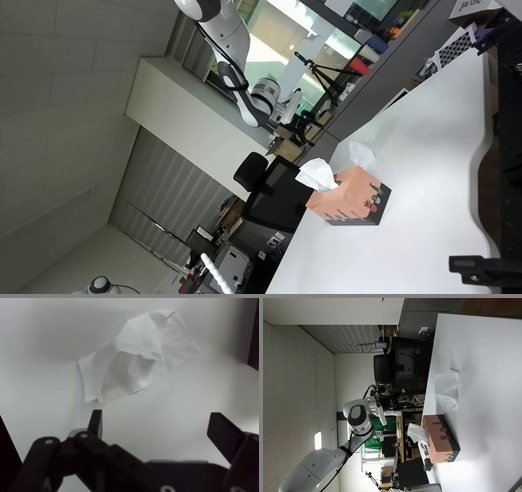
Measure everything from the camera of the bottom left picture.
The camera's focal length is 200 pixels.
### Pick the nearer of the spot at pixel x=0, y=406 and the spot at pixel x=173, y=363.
Of the spot at pixel x=0, y=406 and the spot at pixel x=173, y=363, the camera is closer to the spot at pixel x=173, y=363.

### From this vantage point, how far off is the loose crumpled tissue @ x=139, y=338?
The distance from the camera to the loose crumpled tissue @ x=139, y=338 is 0.345 metres.

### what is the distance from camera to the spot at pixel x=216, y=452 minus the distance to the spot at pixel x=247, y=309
The depth of the spot at pixel x=216, y=452 exceeds that of the spot at pixel x=247, y=309 by 0.107 metres.

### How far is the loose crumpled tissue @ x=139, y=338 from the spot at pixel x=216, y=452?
The loose crumpled tissue @ x=139, y=338 and the spot at pixel x=216, y=452 sit about 0.280 metres from each other.

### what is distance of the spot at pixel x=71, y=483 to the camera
Measured from the camera, the spot at pixel x=71, y=483 is 0.506 metres away.

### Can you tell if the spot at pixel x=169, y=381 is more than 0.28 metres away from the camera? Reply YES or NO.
YES

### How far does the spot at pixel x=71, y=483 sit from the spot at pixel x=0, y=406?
Measured point to point, the spot at pixel x=0, y=406 and the spot at pixel x=71, y=483 are 0.259 metres apart.

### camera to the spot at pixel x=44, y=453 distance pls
The z-distance from the camera to the spot at pixel x=44, y=453 is 0.096 metres.

